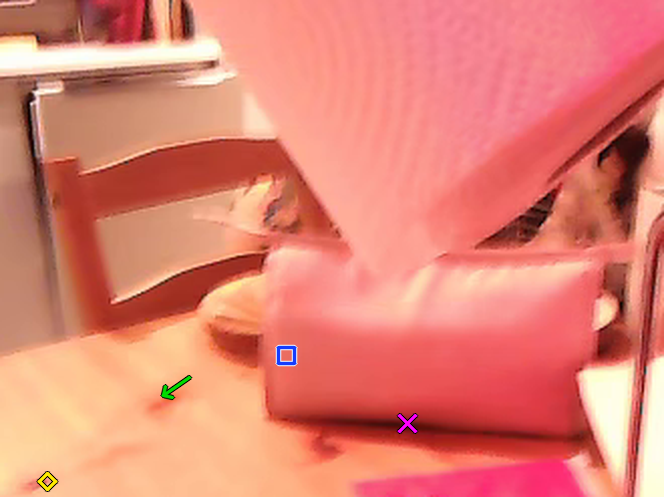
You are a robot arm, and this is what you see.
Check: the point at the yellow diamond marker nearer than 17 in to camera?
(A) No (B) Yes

A

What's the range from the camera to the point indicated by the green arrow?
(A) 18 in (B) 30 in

B

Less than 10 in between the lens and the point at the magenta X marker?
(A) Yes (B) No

B

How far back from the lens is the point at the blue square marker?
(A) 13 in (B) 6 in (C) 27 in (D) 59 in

C

